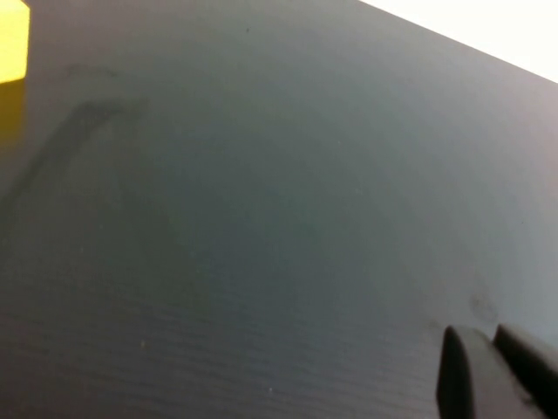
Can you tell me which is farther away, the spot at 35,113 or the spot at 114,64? spot at 114,64
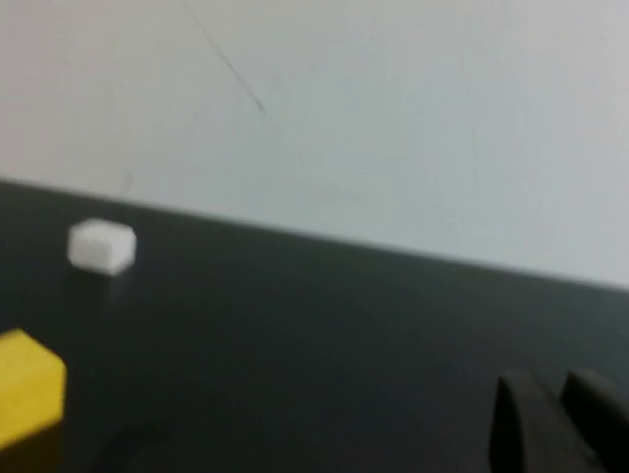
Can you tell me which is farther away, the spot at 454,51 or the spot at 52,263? spot at 454,51
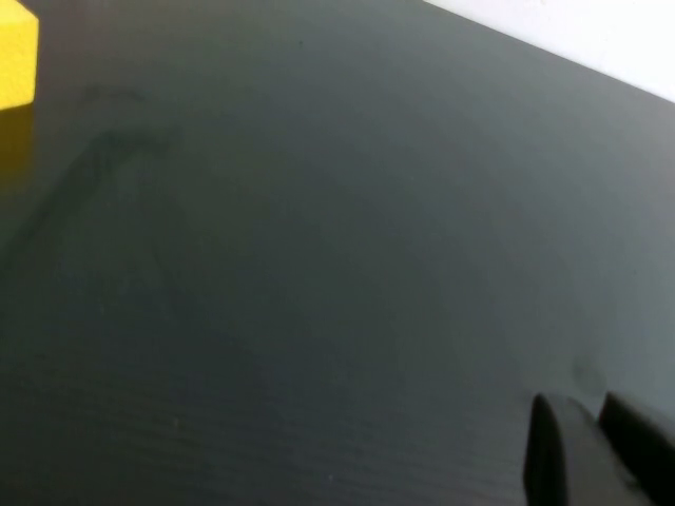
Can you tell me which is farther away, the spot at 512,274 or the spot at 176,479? spot at 512,274
